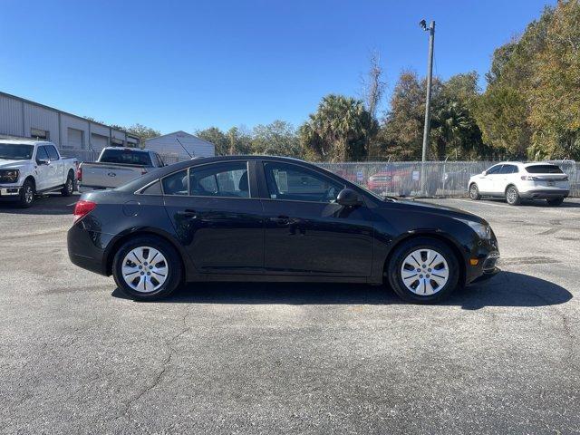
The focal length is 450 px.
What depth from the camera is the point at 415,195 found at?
2108cm

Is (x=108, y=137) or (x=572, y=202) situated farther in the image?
(x=108, y=137)

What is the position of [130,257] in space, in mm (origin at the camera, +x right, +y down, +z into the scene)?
(-1737, 441, 4922)

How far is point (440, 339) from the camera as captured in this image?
396 cm

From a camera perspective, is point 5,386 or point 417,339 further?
point 417,339

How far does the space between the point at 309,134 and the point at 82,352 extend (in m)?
32.7

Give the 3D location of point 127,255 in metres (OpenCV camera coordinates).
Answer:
(-1.78, 0.41, 4.92)

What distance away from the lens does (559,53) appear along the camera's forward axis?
65.2ft

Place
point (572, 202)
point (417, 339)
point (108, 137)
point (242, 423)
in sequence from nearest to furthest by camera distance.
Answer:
point (242, 423) → point (417, 339) → point (572, 202) → point (108, 137)

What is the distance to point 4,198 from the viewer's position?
12.2 m

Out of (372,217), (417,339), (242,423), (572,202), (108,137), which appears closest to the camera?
(242,423)

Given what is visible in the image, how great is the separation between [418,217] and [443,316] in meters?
1.05

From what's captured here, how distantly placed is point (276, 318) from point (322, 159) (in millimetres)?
32339

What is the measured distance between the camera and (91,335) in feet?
13.2

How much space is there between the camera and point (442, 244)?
4867mm

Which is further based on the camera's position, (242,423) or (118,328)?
(118,328)

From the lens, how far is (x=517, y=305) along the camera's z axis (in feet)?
15.9

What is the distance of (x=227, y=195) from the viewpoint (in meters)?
4.97

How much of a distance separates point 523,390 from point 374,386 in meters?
1.02

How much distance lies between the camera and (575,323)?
4.34 metres

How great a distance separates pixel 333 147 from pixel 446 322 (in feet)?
102

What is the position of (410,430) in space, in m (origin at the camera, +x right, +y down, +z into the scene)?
(0.71, 1.27, 2.68)

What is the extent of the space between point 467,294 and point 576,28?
63.4 ft
